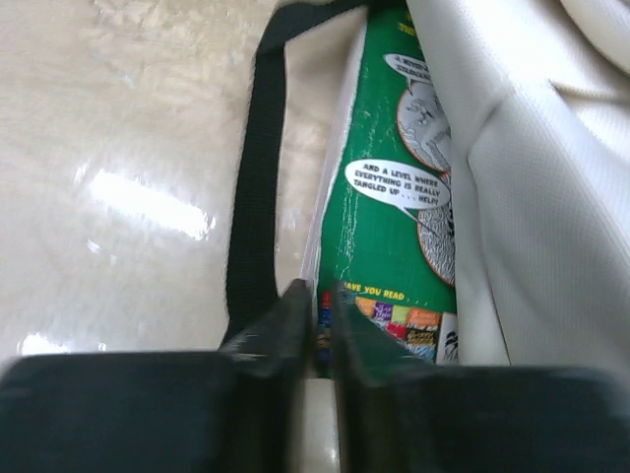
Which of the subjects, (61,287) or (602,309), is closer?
(602,309)

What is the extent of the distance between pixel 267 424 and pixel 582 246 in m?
0.094

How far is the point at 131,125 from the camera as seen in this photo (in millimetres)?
168

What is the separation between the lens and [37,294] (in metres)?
0.152

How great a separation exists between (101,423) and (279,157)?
0.513 ft

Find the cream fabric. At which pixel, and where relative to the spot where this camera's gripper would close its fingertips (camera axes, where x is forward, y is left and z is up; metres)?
(536, 197), offset (-0.035, -0.065, 0.031)

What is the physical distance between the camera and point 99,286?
0.515 ft

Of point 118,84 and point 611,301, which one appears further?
point 118,84

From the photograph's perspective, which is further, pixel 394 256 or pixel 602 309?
pixel 394 256

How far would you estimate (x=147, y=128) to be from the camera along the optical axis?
169 mm

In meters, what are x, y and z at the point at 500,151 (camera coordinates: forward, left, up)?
(0.124, -0.057, 0.029)

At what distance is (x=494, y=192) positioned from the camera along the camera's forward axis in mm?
128

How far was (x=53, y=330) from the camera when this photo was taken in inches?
5.97

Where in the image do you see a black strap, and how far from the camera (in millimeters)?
(255, 188), 173 millimeters

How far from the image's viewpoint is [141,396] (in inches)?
1.24

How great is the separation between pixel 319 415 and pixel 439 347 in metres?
0.060

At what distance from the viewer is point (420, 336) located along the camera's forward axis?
0.144 metres

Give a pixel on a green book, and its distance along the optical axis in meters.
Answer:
(389, 222), 0.149 meters

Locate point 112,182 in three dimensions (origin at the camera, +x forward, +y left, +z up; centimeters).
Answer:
(16.3, 8.9, 2.5)

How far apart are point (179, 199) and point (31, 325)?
0.076 m
